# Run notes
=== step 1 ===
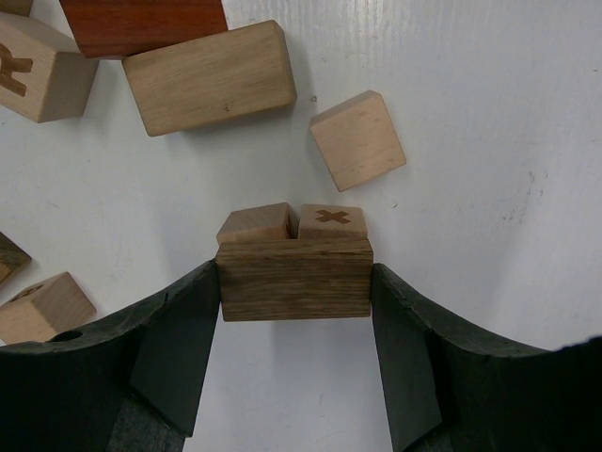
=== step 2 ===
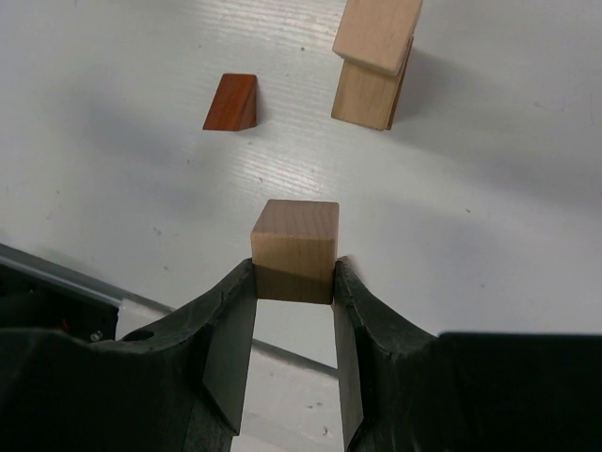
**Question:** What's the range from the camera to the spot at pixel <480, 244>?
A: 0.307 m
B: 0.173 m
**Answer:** A

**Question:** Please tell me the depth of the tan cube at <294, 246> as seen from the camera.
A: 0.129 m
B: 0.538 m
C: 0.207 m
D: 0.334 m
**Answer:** A

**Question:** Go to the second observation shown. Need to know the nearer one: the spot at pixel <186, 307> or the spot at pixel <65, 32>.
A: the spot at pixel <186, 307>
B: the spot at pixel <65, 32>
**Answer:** A

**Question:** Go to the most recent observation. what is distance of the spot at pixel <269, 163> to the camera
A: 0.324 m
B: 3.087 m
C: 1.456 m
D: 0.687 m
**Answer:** A

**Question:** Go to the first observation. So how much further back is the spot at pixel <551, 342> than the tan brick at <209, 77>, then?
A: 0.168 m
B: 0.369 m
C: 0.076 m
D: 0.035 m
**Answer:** C

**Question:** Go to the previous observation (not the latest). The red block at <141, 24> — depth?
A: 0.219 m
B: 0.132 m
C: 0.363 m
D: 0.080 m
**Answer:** B

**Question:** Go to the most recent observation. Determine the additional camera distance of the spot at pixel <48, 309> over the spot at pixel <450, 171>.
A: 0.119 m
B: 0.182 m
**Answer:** A

